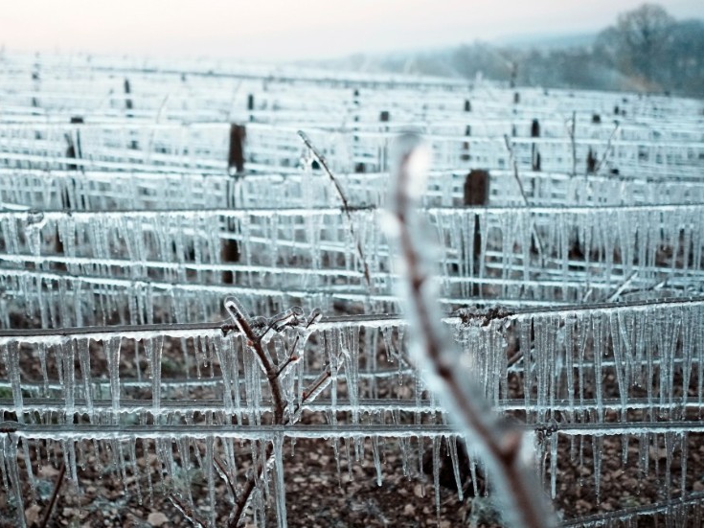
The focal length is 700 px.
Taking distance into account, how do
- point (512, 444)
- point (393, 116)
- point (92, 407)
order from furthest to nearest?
1. point (393, 116)
2. point (92, 407)
3. point (512, 444)

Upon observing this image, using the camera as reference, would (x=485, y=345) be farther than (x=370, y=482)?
No

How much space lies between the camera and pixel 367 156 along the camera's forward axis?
8.81 metres

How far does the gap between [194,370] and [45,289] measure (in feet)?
3.59

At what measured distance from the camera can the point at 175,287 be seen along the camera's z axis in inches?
112

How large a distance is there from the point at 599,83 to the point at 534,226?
31562 mm

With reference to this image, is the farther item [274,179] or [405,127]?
[405,127]

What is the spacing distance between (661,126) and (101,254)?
21.5 ft

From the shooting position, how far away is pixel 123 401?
1.99 meters

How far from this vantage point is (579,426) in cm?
196

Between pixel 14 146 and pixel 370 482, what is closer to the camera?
pixel 370 482

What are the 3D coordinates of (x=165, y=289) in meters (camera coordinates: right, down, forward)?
(-0.85, 0.12, 3.18)

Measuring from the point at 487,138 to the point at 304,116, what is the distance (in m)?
3.69

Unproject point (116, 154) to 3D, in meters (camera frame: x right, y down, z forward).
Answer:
(-2.29, -1.06, 6.75)

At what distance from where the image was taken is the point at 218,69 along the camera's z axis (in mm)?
19666

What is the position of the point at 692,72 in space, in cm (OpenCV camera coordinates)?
(1605, -903, 3365)

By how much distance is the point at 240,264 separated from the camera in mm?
3526

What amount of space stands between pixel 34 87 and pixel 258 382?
38.8 ft

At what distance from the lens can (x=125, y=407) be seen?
1919 mm

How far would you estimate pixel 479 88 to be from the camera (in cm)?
1653

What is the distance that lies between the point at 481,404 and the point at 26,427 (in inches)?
60.0

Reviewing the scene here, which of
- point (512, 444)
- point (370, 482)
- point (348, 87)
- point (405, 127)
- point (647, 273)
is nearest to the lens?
point (512, 444)

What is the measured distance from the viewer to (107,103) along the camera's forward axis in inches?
439
